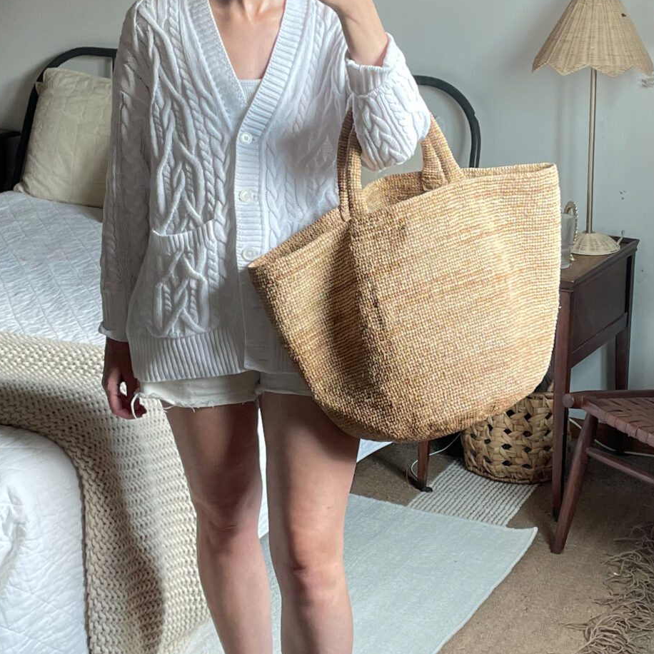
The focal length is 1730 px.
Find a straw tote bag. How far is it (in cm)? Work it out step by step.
Pixel: (419, 293)
Edge pixels: (308, 382), (557, 185)
Apparent span = √((557 − 308)² + (382 − 185)²) = 318 px
Real span ≈ 51.7 cm
Depth = focal length × real span / apparent span = 1730 × 51.7 / 318 = 281.3 cm
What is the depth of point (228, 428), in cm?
293.5
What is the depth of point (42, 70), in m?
2.98
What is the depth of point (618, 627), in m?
2.98
